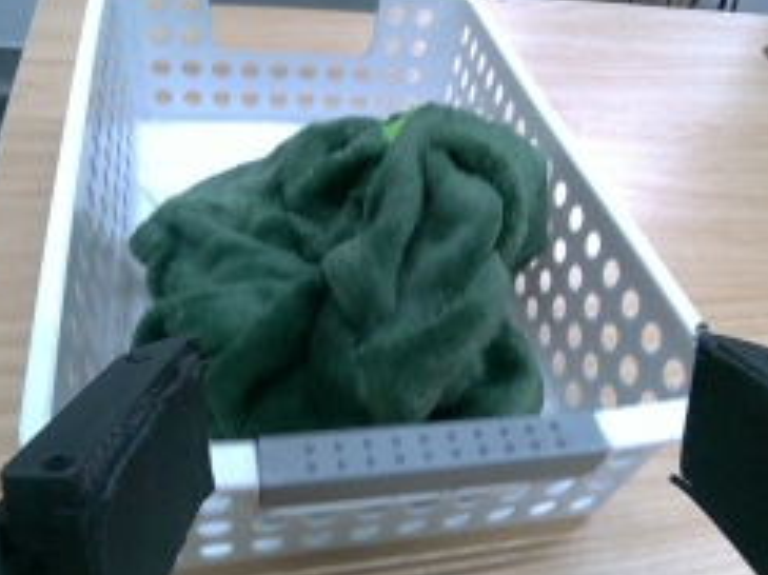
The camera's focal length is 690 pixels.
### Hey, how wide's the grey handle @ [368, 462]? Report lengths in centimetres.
Something like 1.4 cm.

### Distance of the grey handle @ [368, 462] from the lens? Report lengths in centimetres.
14.7 cm or so.

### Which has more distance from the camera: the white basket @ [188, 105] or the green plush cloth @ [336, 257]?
Probably the white basket.

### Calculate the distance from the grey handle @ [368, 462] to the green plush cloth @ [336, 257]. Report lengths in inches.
roughly 2.6 in

